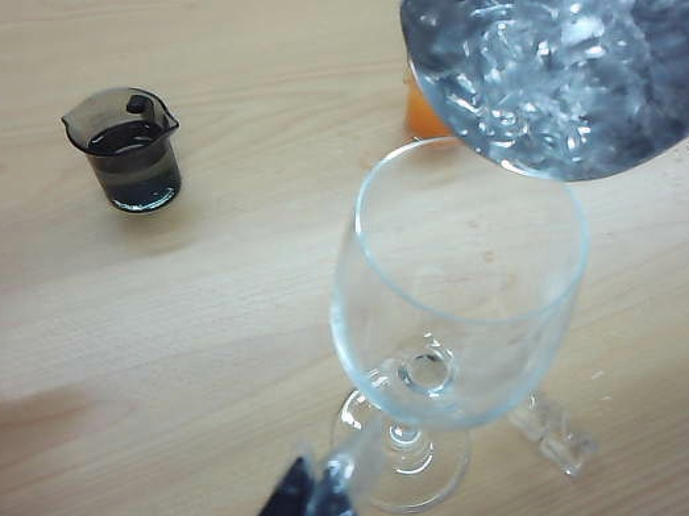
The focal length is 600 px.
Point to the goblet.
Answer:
(464, 283)

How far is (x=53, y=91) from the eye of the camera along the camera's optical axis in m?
0.469

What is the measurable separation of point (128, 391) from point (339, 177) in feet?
0.648

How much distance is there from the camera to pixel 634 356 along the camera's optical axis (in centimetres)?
35.8

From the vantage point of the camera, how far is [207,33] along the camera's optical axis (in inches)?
20.23

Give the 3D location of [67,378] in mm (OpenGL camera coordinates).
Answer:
(-153, -67, -343)

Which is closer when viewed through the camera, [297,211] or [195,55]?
[297,211]

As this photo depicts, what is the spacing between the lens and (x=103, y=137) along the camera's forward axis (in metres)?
0.386

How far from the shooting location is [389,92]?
480mm

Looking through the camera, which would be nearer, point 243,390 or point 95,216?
point 243,390

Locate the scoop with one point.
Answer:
(439, 4)

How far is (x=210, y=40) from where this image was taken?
50.9 centimetres

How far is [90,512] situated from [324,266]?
0.184 meters

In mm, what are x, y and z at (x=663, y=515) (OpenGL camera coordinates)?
(166, -134, -309)

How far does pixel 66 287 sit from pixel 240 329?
0.111 m

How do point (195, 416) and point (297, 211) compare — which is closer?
point (195, 416)

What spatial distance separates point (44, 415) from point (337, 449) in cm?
15.9

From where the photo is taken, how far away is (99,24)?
0.516 meters

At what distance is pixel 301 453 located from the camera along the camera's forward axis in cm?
32.3
